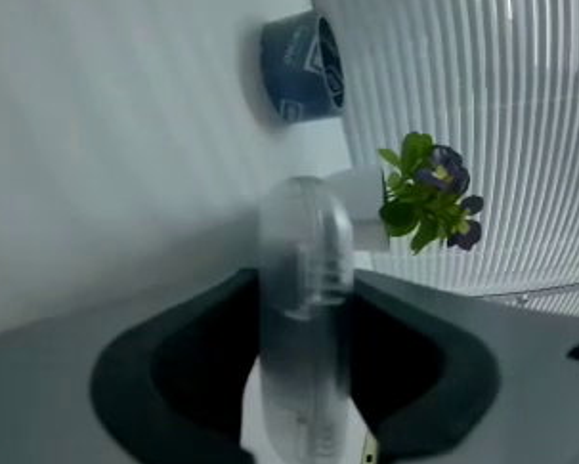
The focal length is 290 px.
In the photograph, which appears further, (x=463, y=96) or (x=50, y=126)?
(x=463, y=96)

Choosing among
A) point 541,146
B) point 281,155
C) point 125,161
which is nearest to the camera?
point 125,161

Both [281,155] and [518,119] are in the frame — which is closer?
[281,155]

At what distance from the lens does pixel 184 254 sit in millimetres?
138

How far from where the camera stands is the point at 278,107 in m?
0.218

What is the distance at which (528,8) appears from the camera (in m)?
0.245

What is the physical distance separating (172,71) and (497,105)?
1.561 feet

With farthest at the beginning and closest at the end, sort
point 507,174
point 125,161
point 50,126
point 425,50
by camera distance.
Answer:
point 507,174
point 425,50
point 125,161
point 50,126

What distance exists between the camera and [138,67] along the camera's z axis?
0.098 meters

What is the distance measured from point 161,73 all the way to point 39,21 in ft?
0.194

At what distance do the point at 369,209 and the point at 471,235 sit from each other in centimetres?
9.8

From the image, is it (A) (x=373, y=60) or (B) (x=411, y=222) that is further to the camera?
(A) (x=373, y=60)

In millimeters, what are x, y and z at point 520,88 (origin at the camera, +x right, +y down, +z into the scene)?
(363, -192, 335)

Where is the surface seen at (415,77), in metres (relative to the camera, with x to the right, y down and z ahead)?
(0.197, -0.223, 0.370)

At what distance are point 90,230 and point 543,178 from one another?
64.8cm

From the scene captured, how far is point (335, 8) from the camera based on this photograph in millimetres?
321

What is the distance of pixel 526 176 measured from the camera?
1.460 feet

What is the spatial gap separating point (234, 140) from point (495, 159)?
1.584 feet

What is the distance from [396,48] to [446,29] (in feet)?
0.256

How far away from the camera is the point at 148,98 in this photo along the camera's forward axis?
10.7 centimetres

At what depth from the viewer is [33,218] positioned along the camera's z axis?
72 mm

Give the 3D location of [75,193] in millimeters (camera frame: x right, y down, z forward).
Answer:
(-71, -8, 84)

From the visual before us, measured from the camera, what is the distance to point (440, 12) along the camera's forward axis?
0.945 ft
